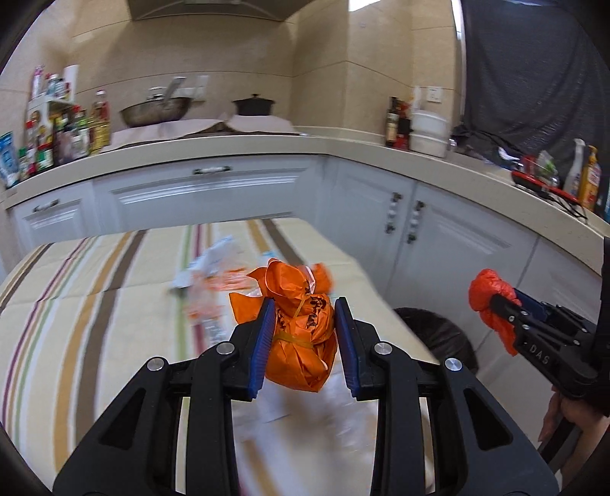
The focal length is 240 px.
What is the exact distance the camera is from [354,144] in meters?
0.68

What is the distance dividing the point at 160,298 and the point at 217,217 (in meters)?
0.51

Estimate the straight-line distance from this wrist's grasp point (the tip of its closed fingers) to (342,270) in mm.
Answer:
231

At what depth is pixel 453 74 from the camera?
72.7cm

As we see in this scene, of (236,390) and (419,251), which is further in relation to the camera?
(419,251)

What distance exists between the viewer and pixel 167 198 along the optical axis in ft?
2.02

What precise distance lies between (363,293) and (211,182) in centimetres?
58.5

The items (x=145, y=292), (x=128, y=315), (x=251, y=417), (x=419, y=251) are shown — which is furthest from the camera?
(x=419, y=251)

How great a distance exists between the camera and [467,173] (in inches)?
15.38

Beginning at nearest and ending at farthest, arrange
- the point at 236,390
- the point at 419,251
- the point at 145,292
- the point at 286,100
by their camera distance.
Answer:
the point at 236,390, the point at 145,292, the point at 419,251, the point at 286,100

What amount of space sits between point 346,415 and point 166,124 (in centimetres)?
89.7

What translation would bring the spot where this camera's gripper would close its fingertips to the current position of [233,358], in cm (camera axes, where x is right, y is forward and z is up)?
(-2.5, -5.9, -0.3)

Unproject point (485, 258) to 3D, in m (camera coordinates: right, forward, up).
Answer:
(0.400, 0.414, -0.026)

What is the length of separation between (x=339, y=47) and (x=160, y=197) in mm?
955

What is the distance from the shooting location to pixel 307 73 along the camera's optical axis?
0.99m

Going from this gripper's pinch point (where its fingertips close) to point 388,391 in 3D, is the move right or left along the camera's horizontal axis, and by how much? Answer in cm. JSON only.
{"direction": "right", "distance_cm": 2.4}

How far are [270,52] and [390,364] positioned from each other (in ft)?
4.86

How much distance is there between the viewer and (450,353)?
0.45 meters

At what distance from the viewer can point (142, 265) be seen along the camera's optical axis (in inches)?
12.50

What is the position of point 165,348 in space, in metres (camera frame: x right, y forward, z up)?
(-0.145, 0.195, -0.105)

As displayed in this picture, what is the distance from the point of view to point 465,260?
18.16 inches

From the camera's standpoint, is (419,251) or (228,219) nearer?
(419,251)

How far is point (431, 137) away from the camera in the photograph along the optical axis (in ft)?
2.71

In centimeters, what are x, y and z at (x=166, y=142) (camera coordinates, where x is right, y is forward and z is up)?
(-39.4, 53.2, 29.4)

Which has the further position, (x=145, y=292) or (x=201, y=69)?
(x=201, y=69)

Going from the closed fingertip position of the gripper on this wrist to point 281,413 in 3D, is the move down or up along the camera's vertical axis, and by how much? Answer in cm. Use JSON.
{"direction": "down", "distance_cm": 10.0}

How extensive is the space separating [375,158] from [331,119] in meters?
0.45
